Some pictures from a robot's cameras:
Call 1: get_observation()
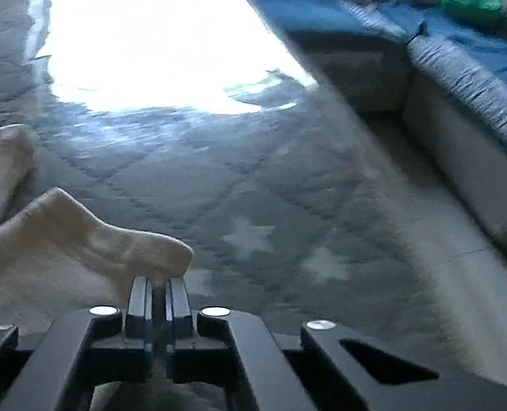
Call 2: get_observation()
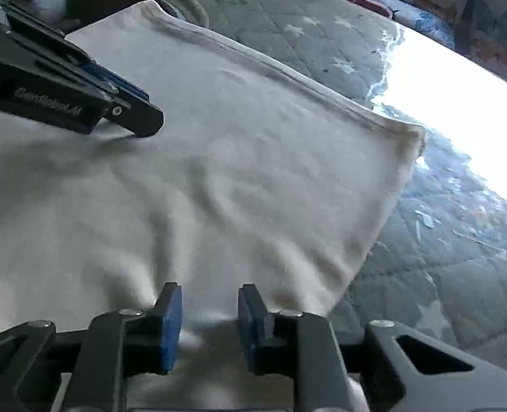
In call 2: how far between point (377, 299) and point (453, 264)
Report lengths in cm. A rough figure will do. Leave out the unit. 6
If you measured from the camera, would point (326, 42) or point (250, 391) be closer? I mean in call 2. point (250, 391)
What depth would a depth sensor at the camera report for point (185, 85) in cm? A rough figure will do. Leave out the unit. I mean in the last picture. 28
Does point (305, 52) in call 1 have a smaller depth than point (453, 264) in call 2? No.
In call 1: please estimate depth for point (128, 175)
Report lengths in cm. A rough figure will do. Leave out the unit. 24
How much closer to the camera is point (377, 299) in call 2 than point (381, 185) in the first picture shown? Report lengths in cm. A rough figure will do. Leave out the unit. 6
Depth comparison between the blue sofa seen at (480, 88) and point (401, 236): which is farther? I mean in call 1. blue sofa seen at (480, 88)
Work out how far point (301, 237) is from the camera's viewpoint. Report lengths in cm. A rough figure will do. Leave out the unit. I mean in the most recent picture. 21
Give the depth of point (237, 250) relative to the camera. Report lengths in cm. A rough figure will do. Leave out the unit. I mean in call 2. 19
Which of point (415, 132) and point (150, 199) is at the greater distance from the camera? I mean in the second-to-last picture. point (415, 132)
